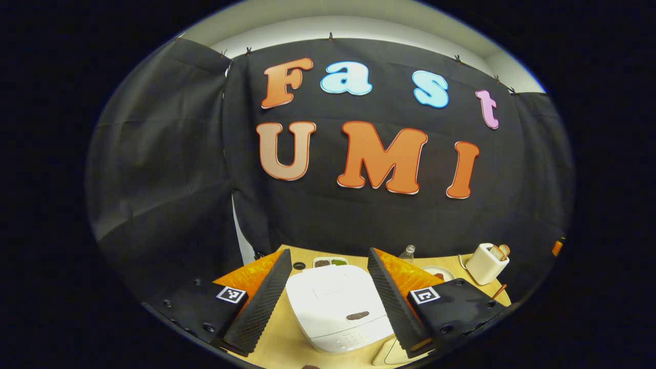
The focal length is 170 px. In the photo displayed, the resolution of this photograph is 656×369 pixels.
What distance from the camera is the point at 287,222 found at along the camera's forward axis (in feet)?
2.79

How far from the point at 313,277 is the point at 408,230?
523mm

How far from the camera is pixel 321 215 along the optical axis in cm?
76.7

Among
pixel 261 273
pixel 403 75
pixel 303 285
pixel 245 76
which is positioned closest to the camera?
pixel 261 273

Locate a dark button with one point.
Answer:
(357, 316)

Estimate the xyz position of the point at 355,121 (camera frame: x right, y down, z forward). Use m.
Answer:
(0.114, -0.299, 0.615)

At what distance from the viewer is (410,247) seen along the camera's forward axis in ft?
1.52

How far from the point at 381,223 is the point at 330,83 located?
76.0cm

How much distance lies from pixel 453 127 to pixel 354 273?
2.515 ft

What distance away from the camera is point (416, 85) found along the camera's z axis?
1.693ft

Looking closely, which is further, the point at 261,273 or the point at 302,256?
the point at 302,256

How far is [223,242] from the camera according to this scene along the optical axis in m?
0.79

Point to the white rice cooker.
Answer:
[338, 307]

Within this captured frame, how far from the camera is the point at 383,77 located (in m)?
0.54

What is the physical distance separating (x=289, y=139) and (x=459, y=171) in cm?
80.9

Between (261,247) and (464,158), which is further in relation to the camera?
(261,247)

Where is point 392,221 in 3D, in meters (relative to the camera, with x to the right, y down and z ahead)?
(0.295, 0.185, 0.694)

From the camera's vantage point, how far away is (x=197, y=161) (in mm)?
598

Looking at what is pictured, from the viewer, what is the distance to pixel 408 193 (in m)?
0.65
